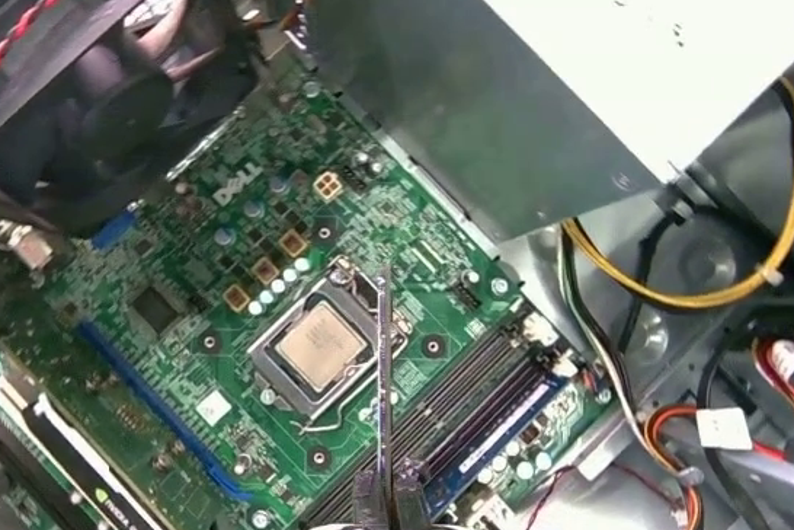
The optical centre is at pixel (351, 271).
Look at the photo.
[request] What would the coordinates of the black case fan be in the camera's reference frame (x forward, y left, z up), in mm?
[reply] (163, 72, 48)
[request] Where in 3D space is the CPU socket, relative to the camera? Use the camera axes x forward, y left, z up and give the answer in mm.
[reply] (267, 16, -37)
